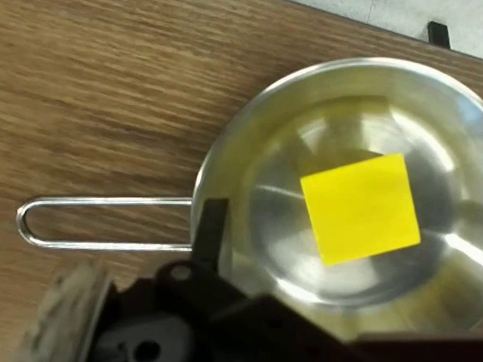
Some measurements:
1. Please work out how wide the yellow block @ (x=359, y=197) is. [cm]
4.0
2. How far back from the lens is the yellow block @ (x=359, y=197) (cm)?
20.9
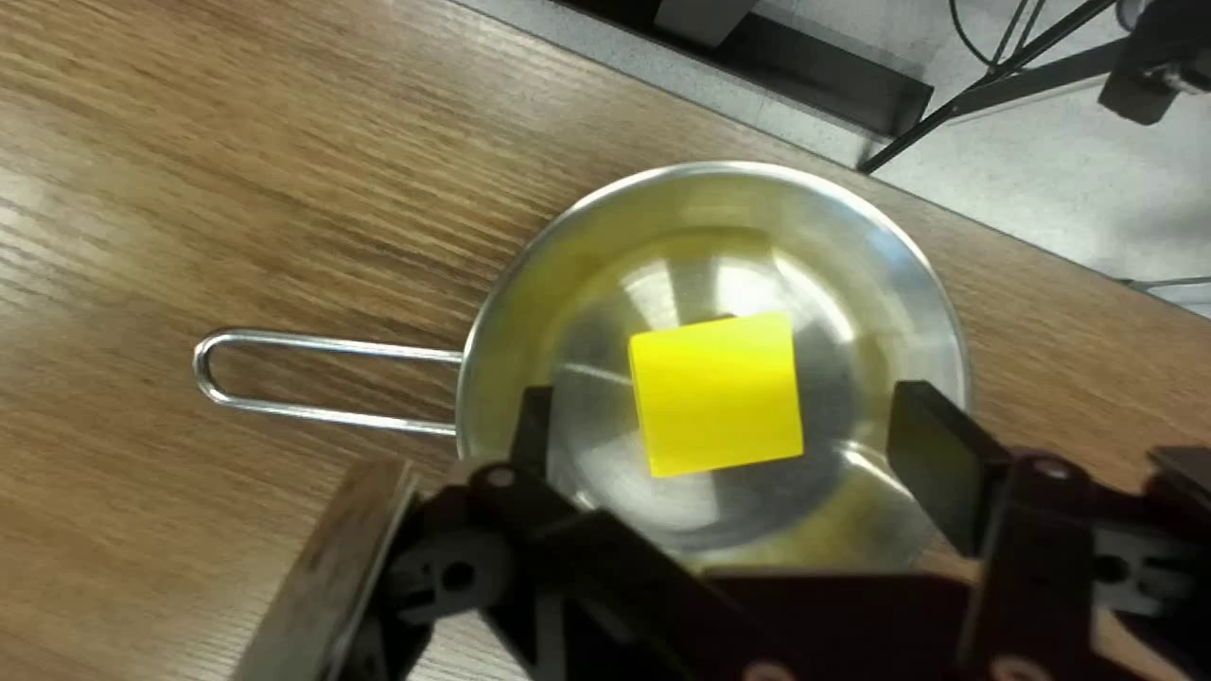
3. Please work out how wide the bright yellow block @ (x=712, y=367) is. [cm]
4.1
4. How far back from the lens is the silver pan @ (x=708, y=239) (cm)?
18.7
